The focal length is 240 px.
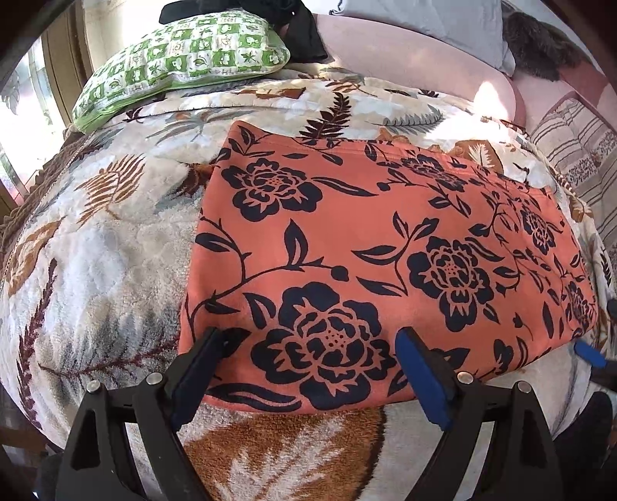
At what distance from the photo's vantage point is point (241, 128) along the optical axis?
0.197 metres

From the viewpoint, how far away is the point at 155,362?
4.62 inches

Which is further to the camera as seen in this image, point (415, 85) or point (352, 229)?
point (415, 85)

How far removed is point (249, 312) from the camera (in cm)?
12.4

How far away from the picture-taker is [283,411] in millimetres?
104

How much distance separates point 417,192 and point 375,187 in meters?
0.039

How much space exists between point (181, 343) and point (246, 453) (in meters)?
0.074

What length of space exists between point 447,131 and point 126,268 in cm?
50.3

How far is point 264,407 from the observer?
0.103 m

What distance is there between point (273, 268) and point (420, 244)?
4.04 inches

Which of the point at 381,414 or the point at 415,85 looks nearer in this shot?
the point at 381,414

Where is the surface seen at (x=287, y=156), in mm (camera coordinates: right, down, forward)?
(-18, -100, 200)

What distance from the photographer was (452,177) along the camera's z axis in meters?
0.207

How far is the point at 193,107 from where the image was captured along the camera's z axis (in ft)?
1.000

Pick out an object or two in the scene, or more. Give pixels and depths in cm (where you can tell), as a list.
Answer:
- pillow (181,65)
- cloth (370,246): 15.0 cm
- blanket (100,251)

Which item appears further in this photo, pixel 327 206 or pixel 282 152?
pixel 282 152

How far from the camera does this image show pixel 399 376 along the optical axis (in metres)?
0.107

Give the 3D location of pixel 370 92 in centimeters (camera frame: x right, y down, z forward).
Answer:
(12.6, -34.9, 37.2)
